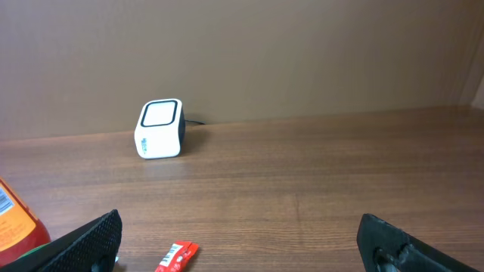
### How much do the fingers need to go left or right to get in line with the bottle in centimetres?
left: 24.1

### what's the forward distance to the bottle from the fingertips along the approach axis
Report lengths in centimetres.
12.7

### In this wrist-cam shot, should you move up or down to point straight at the bottle?
down

